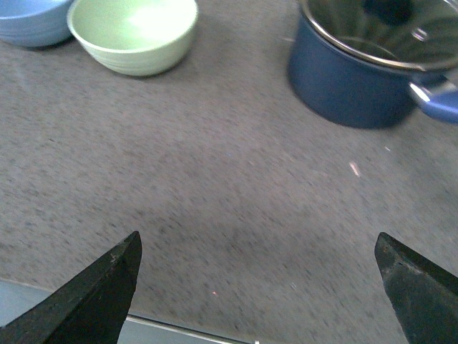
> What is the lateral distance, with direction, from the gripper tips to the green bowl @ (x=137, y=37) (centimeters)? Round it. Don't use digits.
Left by thirteen centimetres.
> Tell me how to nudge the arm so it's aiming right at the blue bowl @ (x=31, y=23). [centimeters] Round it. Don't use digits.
Left by twenty-two centimetres, up by six centimetres.
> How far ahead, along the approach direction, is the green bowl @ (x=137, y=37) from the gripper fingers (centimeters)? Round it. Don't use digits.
Thirty-two centimetres.
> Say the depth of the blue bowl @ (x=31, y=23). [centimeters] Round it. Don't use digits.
Thirty centimetres.
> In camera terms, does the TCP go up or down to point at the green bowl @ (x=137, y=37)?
Up.
